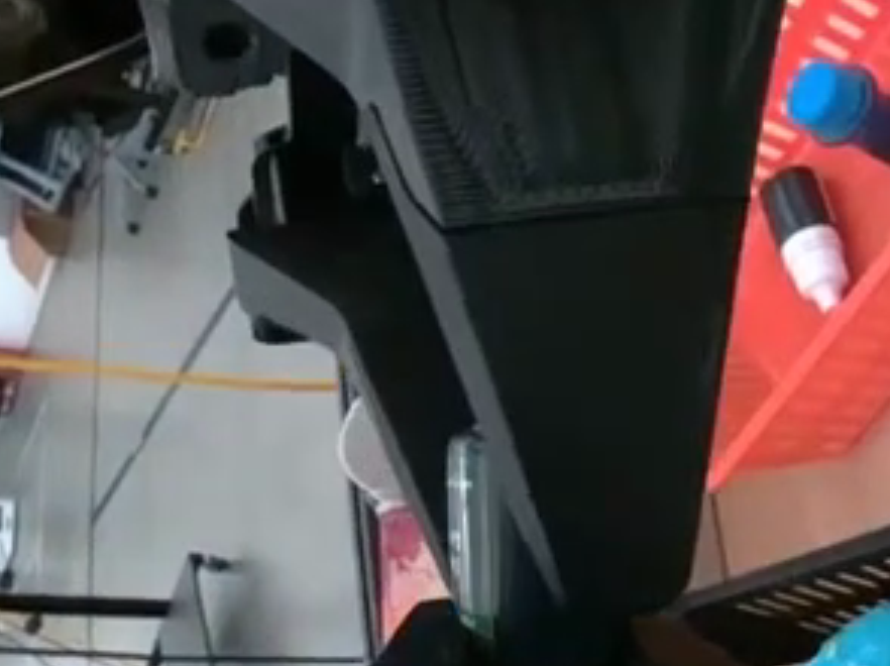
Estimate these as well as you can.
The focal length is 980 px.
Grasp planning: width of the blue cap seen at column 830, row 98? Roughly is fine. Use a full sentence. In reality, the blue cap seen at column 830, row 98 is 0.02 m wide.
